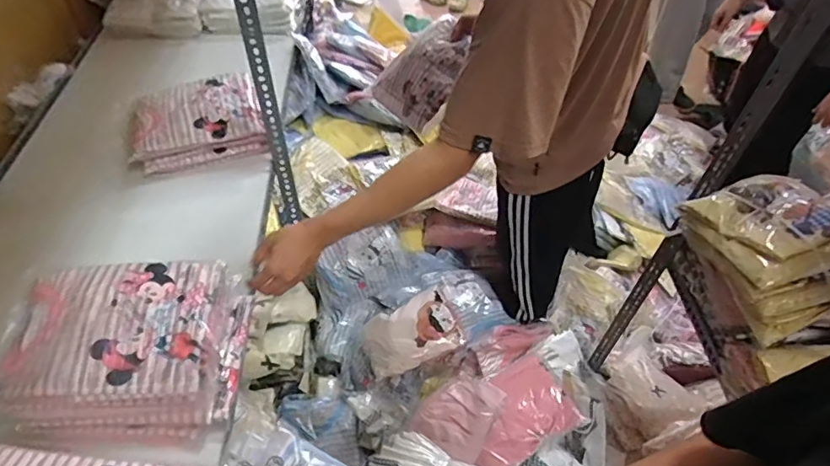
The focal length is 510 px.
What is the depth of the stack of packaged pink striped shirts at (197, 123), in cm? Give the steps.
Edge pixels: (128, 138), (260, 110)
Actual size ≈ 31.9 cm
Size in pixels = √((260 − 128)² + (138 − 110)²) = 135 px
Depth = focal length × actual size / size in pixels = 510 × 31.9 / 135 = 120.5 cm
